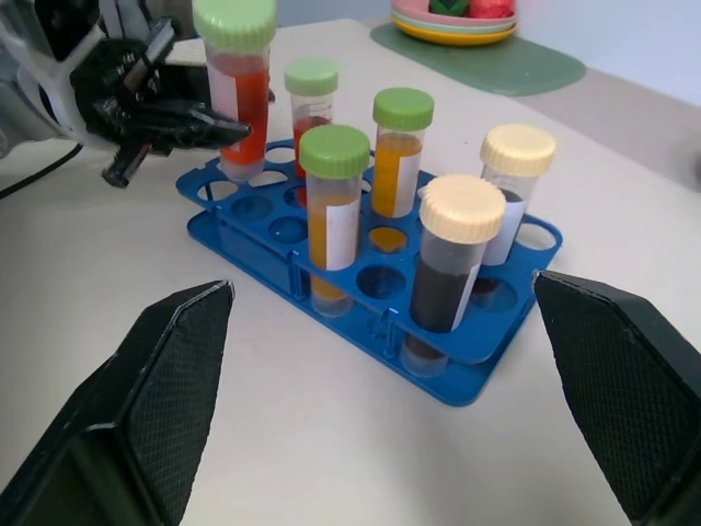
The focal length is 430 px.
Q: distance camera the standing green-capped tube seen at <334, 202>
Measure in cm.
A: About 21.8 centimeters
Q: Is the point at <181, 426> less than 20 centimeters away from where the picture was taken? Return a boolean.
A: True
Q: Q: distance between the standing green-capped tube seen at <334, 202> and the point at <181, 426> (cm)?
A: About 16.0 centimeters
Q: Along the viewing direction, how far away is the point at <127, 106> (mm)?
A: About 236 millimeters
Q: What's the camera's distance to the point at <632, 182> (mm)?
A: About 402 millimeters
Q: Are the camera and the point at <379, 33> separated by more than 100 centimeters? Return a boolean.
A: False
